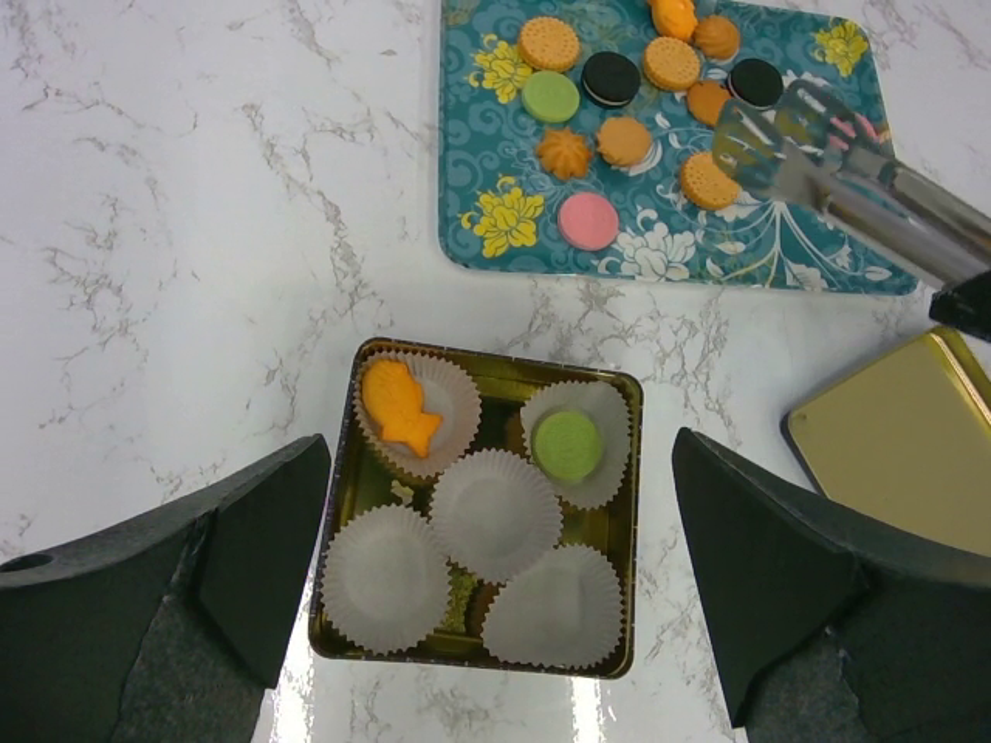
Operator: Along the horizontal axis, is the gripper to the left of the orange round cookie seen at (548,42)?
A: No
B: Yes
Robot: B
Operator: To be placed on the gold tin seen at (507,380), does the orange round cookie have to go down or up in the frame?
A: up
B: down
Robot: B
